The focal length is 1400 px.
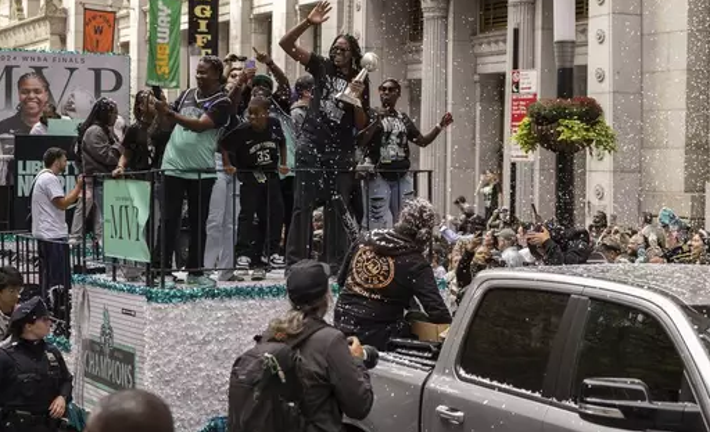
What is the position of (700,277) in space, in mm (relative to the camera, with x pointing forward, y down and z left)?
(6079, 268, -1501)

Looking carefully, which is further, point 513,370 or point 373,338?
point 373,338

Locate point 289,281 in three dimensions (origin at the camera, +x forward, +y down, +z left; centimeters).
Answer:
(629, 30, 30)

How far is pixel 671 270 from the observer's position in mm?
6329

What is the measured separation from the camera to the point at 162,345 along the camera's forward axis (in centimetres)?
992

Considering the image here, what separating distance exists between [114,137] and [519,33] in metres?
12.1

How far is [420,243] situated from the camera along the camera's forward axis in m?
8.49

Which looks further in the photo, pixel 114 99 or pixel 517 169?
pixel 517 169

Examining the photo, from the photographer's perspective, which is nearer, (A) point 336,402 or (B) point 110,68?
(A) point 336,402

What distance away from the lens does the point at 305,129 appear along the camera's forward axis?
36.5 ft

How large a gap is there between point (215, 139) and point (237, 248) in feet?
3.35

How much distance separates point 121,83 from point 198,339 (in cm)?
832

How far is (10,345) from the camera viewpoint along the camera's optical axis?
8004 mm

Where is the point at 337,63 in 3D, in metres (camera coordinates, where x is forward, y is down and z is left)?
(10.78, -1.18, 0.13)

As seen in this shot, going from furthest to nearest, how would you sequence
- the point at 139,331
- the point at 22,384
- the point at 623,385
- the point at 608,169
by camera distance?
1. the point at 608,169
2. the point at 139,331
3. the point at 22,384
4. the point at 623,385

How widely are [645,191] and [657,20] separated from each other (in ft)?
8.51

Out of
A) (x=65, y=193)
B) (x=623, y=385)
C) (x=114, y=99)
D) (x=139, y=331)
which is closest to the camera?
(x=623, y=385)

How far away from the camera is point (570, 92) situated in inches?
690

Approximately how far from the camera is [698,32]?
2041cm

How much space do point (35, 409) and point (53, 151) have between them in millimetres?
5581

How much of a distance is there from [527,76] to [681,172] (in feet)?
9.88

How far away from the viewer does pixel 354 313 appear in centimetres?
847

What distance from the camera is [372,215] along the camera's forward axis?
11.6 meters
